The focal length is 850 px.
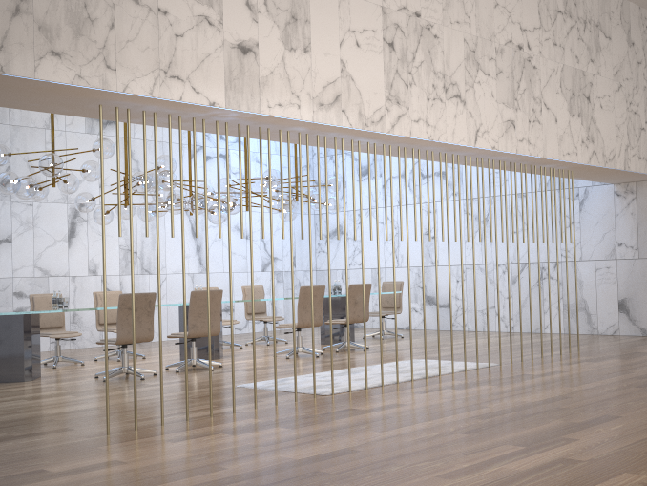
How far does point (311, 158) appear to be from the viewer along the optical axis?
61.9 feet

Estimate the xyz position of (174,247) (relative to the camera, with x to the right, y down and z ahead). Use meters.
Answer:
(-2.84, 0.09, 16.11)

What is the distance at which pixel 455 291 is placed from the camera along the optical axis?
16168 millimetres

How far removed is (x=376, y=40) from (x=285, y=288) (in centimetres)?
1041

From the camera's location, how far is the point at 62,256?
1446 cm

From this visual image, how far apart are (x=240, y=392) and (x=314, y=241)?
10.6 metres

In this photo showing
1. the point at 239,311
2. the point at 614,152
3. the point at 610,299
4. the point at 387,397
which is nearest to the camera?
the point at 387,397

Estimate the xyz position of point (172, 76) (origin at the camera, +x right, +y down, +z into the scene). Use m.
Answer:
(-1.15, -1.27, 6.48)

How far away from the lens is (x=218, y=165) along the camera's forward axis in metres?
7.10

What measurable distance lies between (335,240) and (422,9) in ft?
32.6

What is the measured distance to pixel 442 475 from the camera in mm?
4664

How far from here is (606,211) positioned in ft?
46.1

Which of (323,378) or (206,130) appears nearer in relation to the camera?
(206,130)

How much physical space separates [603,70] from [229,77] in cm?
675

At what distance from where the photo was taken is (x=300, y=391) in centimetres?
818

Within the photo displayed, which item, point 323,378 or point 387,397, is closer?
point 387,397

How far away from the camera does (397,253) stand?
1718 cm

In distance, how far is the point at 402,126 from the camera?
8455mm

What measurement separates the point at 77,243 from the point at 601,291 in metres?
8.96

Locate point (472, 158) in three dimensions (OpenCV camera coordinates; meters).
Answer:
(1.83, -1.03, 10.35)

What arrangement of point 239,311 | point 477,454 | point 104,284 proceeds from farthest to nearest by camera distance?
point 239,311
point 104,284
point 477,454

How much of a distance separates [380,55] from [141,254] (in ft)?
28.0

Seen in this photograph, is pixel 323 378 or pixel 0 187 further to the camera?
pixel 0 187
